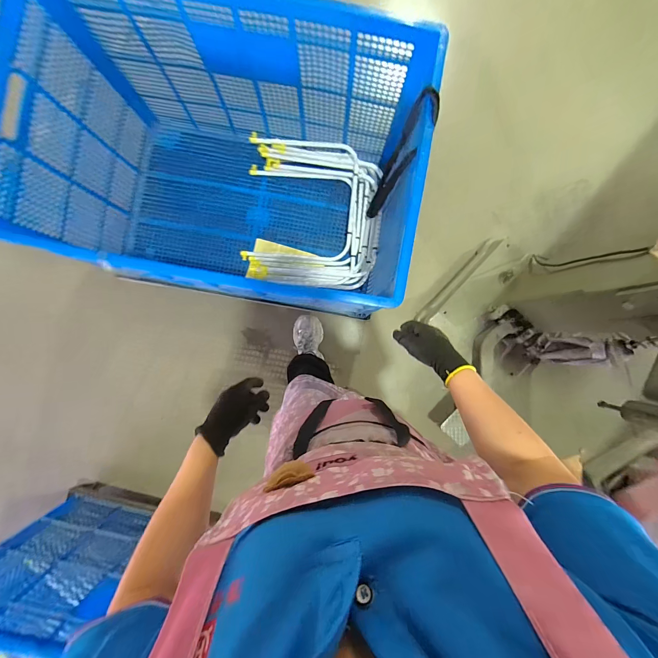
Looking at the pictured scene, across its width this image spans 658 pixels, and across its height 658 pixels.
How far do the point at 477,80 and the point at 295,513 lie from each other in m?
2.471

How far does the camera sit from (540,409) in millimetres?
1567

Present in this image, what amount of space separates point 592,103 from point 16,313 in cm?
319.9

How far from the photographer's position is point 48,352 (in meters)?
1.517

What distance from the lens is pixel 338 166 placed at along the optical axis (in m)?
1.201

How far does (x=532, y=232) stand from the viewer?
1.418 meters

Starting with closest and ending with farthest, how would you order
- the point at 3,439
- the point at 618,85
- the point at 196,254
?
the point at 196,254, the point at 3,439, the point at 618,85

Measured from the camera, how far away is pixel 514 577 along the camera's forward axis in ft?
0.547

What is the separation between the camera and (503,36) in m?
1.605

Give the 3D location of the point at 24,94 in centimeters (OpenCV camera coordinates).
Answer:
(-77.8, -59.9, 75.8)

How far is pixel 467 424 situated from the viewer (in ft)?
1.369

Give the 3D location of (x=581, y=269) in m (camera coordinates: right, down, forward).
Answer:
(0.828, -0.197, 0.973)

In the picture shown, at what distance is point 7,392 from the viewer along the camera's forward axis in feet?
4.819

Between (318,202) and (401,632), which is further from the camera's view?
(318,202)

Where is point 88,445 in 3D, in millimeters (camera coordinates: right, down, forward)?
(-1148, 556, 1416)

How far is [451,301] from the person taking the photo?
1.316 m

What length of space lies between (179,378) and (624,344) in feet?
5.748

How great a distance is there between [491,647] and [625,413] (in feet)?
1.919

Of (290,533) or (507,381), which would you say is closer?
(290,533)

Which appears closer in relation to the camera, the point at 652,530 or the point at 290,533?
the point at 290,533

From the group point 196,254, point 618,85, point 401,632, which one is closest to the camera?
point 401,632

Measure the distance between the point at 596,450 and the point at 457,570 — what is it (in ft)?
5.850

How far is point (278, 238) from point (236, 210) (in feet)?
0.696
